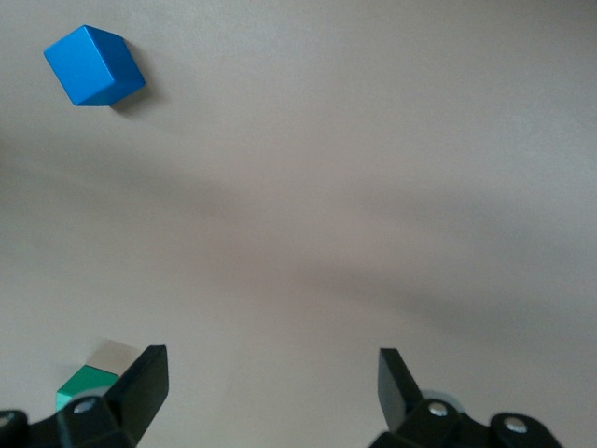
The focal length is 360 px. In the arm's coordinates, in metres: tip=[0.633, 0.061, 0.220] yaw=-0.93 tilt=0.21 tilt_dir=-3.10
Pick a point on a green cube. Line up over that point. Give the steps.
Green cube: pixel (89, 385)
Going straight down, the gripper lands at: (314, 220)
Offset right in the image ≈ -0.286 m
Offset up in the image ≈ -0.217 m
Image right, in the arm's axes = (cos(yaw), sin(yaw)) = (cos(-0.93), sin(-0.93)) = (0.598, -0.802)
Image up, in the arm's axes = (-sin(yaw), cos(yaw)) = (0.802, 0.598)
Move = offset right × image right + offset up × image up = -0.286 × (0.598, -0.802) + (-0.217) × (0.802, 0.598) = (-0.345, 0.100) m
Goal = tip + move = (0.633, 0.061) + (-0.345, 0.100) = (0.288, 0.161) m
Length of the move = √((-0.345)² + 0.100²) = 0.359 m
Lined up before the move (within 0.02 m)? 0.359 ≥ 0.02, so no
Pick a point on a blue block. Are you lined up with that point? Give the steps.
Blue block: pixel (94, 65)
Going straight down, the gripper lands at: (314, 220)
Offset right in the image ≈ -0.185 m
Offset up in the image ≈ 0.149 m
Image right, in the arm's axes = (cos(yaw), sin(yaw)) = (cos(-0.93), sin(-0.93)) = (0.598, -0.802)
Image up, in the arm's axes = (-sin(yaw), cos(yaw)) = (0.802, 0.598)
Move = offset right × image right + offset up × image up = -0.185 × (0.598, -0.802) + 0.149 × (0.802, 0.598) = (0.009, 0.237) m
Goal = tip + move = (0.633, 0.061) + (0.009, 0.237) = (0.642, 0.298) m
Length of the move = √(0.009² + 0.237²) = 0.237 m
Lined up (within 0.02 m)? 0.237 ≥ 0.02, so no
